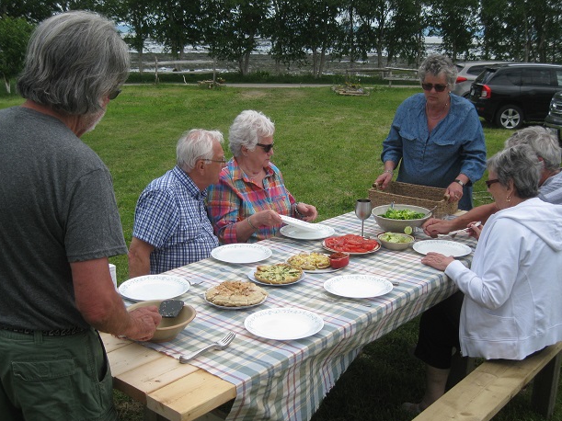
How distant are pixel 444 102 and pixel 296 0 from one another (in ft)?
88.8

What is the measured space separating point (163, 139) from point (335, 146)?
3.69m

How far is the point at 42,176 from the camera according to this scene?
1.50 meters

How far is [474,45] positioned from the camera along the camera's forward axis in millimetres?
30798

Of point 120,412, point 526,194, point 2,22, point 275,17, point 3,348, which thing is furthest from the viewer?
point 275,17

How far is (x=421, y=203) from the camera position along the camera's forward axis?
3579 mm

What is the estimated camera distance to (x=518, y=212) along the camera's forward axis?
249 centimetres

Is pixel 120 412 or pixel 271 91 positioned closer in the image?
pixel 120 412

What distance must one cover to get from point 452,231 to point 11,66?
19667 mm

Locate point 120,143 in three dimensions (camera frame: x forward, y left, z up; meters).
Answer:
(11.41, 3.26, 1.35)

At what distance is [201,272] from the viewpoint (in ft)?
8.87

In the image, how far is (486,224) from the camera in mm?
2609

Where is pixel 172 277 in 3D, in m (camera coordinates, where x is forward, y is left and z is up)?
(2.52, 0.49, -0.30)

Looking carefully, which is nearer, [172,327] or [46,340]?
[46,340]

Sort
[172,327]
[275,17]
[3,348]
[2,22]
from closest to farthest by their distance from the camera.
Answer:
1. [3,348]
2. [172,327]
3. [2,22]
4. [275,17]

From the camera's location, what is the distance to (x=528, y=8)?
2844 cm

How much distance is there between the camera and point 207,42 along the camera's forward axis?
3045 centimetres

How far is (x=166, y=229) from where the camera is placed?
296 cm

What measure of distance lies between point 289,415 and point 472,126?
2595mm

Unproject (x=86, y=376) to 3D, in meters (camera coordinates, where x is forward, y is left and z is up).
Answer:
(1.70, 0.59, -0.50)

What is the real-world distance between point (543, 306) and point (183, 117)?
1315 cm

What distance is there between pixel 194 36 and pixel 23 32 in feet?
40.5

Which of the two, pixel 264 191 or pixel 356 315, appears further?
pixel 264 191
